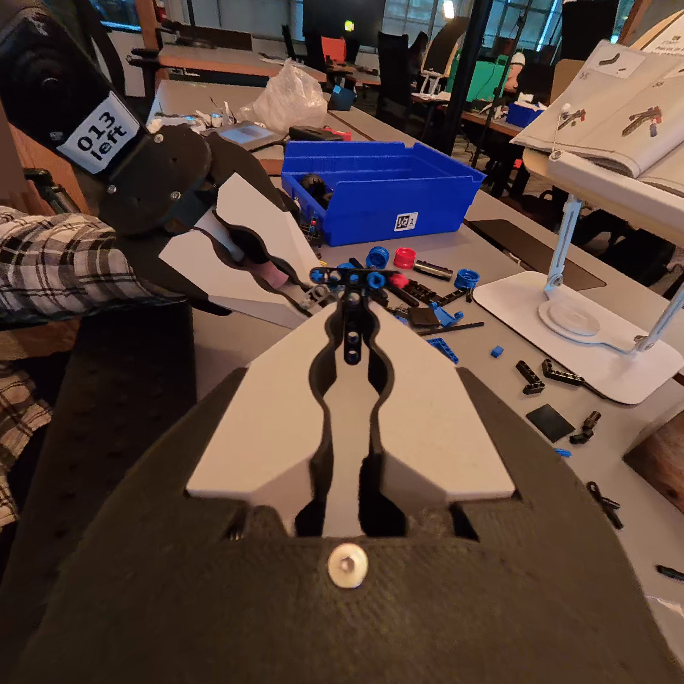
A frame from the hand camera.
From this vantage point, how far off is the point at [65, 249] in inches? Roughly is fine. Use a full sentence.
Looking through the camera, the point at [65, 249] is about 12 in away.
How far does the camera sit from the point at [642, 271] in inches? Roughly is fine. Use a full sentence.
The distance between the camera and the point at [642, 271] comes out to 67 in.
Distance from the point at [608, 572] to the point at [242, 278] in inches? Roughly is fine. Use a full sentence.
The real-world distance between the point at [242, 278] and the point at [608, 572] is approximately 7 in.
